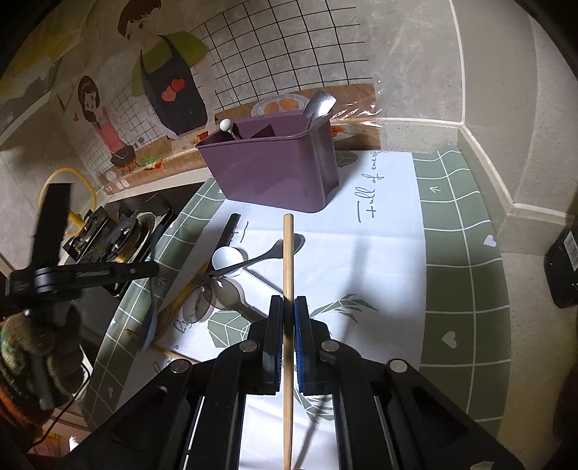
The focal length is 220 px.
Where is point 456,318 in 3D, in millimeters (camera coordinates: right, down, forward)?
(142, 62, 141)

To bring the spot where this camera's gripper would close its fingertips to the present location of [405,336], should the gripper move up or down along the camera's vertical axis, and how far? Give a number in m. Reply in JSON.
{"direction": "down", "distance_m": 0.038}

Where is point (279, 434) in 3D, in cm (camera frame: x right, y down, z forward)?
(-0.7, 14.9, 12.8)

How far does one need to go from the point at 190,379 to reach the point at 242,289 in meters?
0.17

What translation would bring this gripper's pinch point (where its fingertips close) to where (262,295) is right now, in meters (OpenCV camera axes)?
(-0.027, 0.014, 0.092)

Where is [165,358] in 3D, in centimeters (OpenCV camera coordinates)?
(-13.8, 12.7, 19.9)

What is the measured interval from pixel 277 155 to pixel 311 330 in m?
0.19

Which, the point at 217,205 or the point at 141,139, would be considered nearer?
the point at 217,205

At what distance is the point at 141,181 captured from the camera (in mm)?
620

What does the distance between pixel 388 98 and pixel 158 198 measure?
0.43 m

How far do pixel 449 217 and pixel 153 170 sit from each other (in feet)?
2.35

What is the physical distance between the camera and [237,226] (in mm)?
302

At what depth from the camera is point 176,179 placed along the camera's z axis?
51.7 cm

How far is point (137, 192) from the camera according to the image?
23.51 inches

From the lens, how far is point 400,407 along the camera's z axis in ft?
0.16

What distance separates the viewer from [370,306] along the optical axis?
180 millimetres

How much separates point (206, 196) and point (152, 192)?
0.28 m

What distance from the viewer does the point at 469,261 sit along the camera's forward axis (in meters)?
0.16

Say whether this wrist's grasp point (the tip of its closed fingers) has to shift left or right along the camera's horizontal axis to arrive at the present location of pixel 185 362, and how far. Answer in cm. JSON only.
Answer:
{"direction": "left", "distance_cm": 3.9}

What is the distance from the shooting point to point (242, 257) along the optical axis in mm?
261

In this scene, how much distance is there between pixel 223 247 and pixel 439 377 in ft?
0.90

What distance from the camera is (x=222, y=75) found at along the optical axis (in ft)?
0.99

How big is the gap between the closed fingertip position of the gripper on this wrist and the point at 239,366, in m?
0.06

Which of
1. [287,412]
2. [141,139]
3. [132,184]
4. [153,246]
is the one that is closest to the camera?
[287,412]

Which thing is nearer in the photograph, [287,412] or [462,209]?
[287,412]

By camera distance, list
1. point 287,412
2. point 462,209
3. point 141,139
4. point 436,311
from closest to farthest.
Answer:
point 287,412 → point 436,311 → point 462,209 → point 141,139

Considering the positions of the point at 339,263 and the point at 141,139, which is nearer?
the point at 339,263
